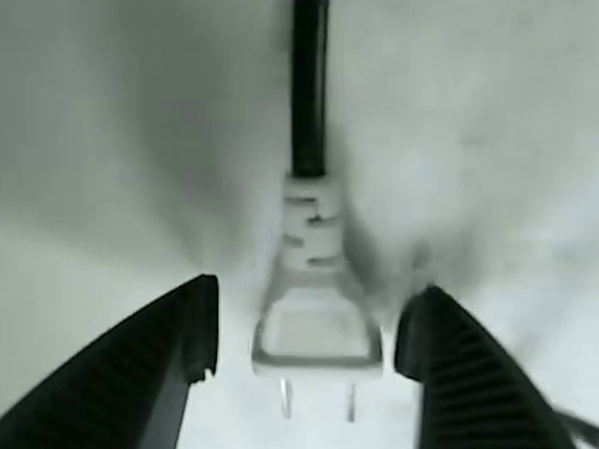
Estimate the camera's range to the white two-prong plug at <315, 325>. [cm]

11.8 centimetres

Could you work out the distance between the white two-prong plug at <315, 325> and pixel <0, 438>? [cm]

5.4 centimetres

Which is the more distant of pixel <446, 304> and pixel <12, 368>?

pixel <12, 368>

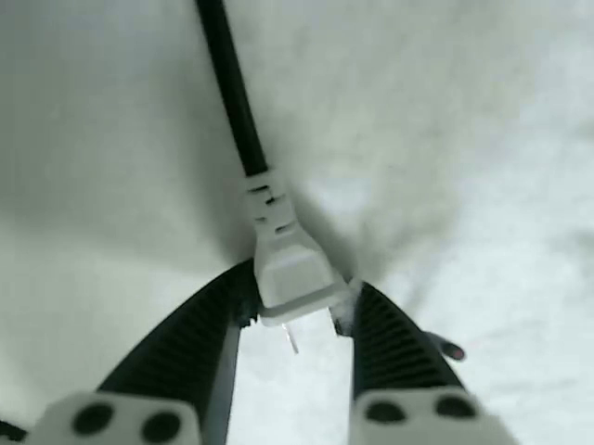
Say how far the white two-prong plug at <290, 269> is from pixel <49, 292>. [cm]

7.7 centimetres

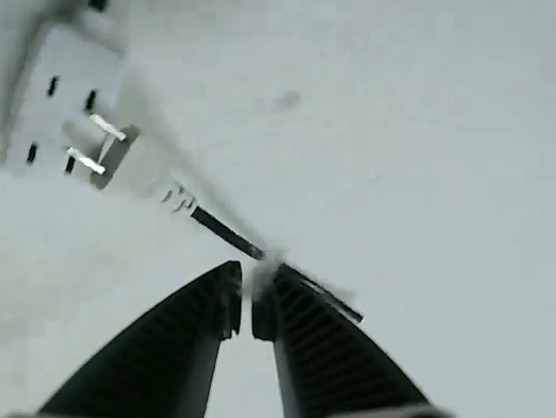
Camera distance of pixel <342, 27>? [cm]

19.9 centimetres

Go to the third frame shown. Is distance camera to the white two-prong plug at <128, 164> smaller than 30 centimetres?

yep

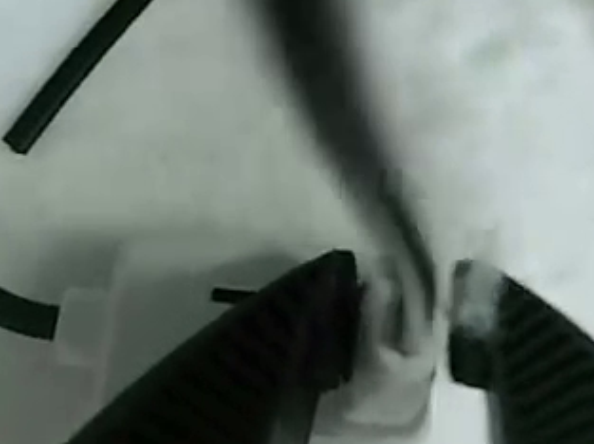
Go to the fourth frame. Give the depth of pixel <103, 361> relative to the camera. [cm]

14.2 centimetres

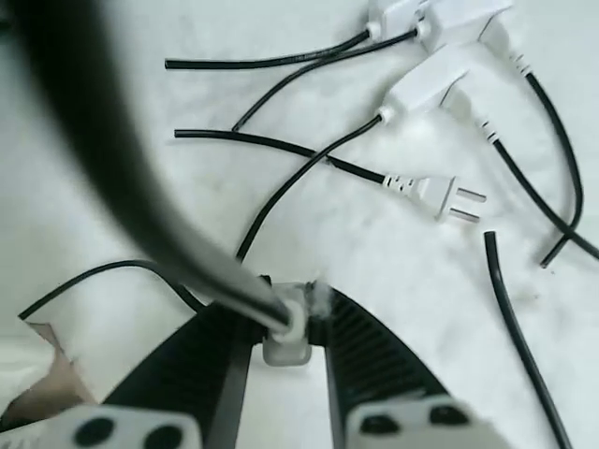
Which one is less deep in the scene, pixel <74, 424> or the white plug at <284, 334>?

pixel <74, 424>

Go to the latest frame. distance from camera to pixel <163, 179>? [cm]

24.4 centimetres

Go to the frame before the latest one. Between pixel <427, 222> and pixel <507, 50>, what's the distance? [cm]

3.5 centimetres

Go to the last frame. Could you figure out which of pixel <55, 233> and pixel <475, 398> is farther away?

pixel <55, 233>

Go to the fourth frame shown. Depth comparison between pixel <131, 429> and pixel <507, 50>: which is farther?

pixel <507, 50>

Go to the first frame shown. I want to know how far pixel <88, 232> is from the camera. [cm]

11.8 centimetres

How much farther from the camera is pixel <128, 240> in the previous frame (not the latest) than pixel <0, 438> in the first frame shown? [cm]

5.8 centimetres

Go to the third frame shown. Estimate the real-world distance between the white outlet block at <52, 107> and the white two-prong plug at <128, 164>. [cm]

3.5 centimetres

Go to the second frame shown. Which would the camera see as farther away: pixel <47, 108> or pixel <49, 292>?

pixel <49, 292>

